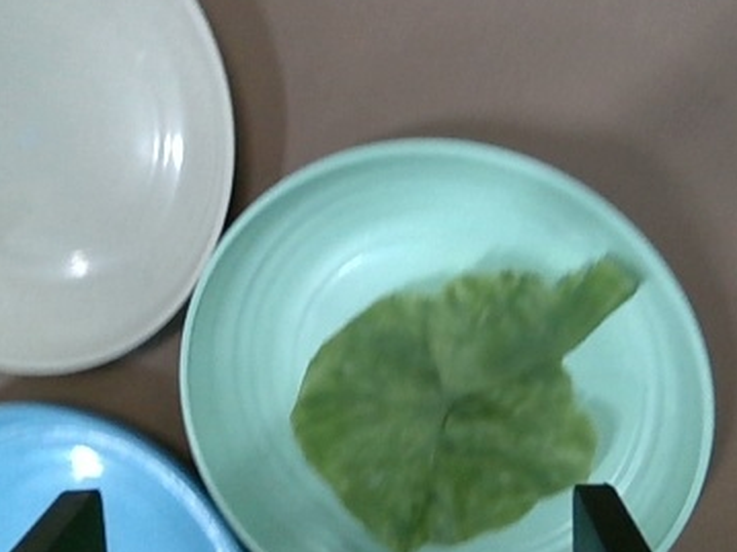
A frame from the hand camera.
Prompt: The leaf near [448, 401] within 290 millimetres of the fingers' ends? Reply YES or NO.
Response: YES

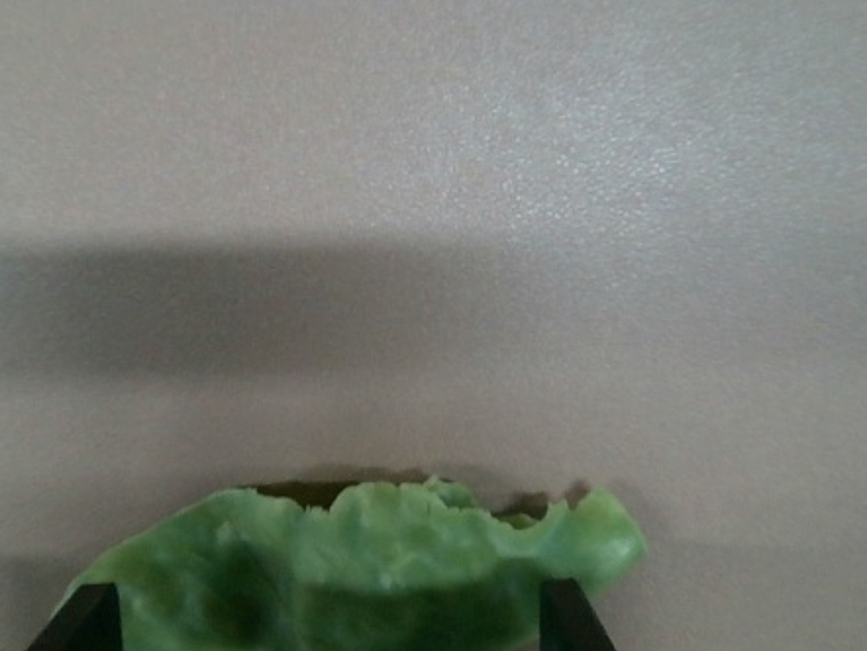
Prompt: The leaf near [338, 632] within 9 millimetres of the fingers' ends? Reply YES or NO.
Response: NO

